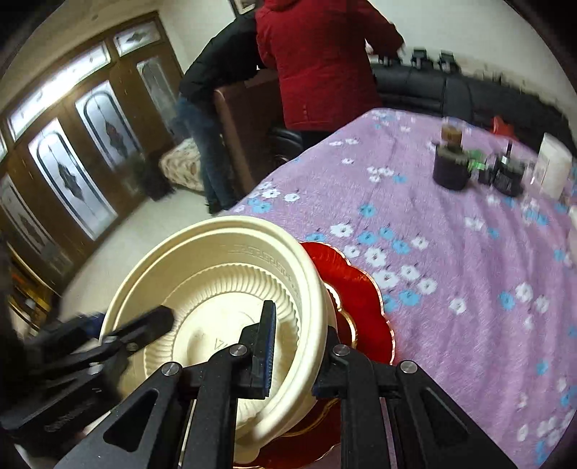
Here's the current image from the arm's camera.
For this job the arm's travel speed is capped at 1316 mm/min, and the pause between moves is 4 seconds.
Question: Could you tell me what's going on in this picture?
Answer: A black gripper is at a cream bowl in front of red dishware on a purple floral tablecloth, with people standing near a dark sofa in the background.

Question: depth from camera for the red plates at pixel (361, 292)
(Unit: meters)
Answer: 0.161

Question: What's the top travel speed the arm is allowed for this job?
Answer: The arm's travel speed is capped at 1316 mm/min.

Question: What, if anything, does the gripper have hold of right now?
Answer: It is holding a cream-colored bowl.

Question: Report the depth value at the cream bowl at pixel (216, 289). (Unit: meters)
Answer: 0.162

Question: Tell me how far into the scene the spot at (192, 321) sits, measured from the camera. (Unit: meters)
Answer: 0.155

